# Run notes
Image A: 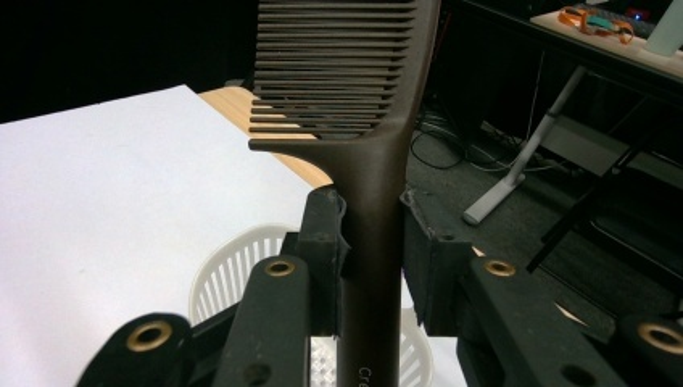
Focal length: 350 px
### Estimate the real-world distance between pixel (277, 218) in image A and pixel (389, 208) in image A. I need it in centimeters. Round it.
28

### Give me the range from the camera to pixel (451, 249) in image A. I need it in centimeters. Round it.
7

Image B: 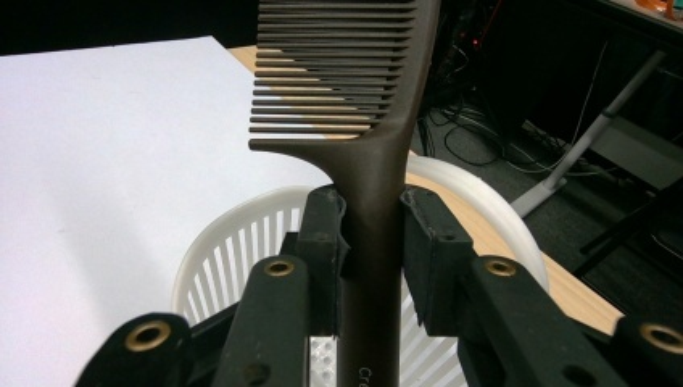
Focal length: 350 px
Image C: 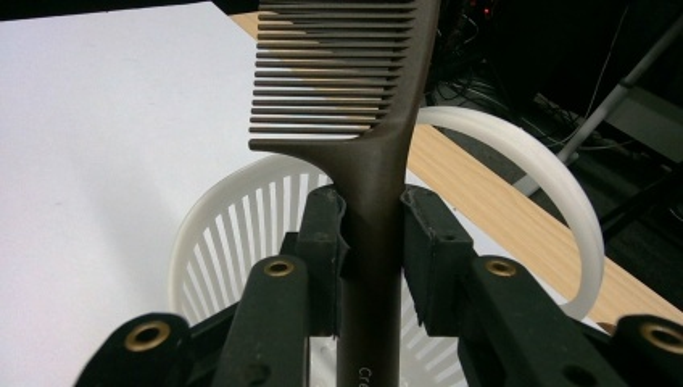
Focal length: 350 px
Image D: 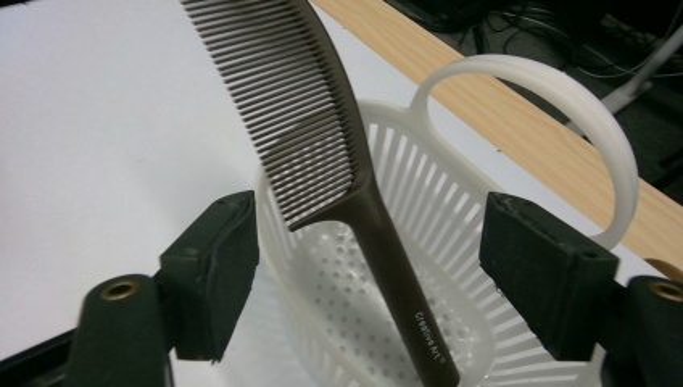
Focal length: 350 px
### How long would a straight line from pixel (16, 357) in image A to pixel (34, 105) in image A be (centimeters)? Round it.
60

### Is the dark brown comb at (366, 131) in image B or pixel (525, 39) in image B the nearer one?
dark brown comb at (366, 131) in image B

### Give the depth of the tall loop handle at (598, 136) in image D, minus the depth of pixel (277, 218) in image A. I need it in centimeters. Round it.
-27

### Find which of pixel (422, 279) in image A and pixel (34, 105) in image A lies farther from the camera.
pixel (34, 105) in image A

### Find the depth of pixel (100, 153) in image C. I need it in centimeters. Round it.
25

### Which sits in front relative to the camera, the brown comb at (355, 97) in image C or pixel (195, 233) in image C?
brown comb at (355, 97) in image C

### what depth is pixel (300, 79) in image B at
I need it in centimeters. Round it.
9

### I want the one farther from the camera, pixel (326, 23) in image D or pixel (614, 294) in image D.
pixel (326, 23) in image D

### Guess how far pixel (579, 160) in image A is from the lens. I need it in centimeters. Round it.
137

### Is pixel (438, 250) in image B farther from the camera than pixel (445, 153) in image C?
nope

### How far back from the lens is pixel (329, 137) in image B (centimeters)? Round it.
9

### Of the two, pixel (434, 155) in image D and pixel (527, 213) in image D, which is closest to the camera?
pixel (527, 213) in image D

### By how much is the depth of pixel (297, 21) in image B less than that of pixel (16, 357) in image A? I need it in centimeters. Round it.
14

